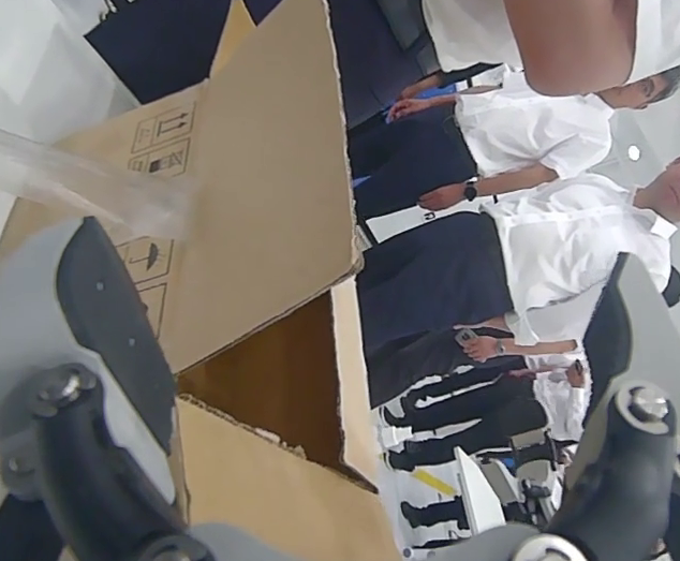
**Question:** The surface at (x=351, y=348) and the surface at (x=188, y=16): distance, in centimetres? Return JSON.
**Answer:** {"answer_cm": 43.1}

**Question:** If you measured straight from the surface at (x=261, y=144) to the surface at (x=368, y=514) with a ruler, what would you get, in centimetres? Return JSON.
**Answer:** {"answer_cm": 29.9}

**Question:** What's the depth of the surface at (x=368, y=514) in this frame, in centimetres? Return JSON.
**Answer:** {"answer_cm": 41.2}

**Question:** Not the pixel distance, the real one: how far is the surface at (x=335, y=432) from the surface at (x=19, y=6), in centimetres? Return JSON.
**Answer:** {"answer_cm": 45.1}

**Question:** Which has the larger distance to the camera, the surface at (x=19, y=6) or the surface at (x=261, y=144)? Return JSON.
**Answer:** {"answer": "surface at (x=19, y=6)"}

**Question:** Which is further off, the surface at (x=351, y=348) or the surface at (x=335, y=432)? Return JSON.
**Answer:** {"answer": "surface at (x=351, y=348)"}

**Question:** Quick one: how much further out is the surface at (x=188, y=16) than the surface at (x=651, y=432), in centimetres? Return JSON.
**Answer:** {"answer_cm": 50.6}

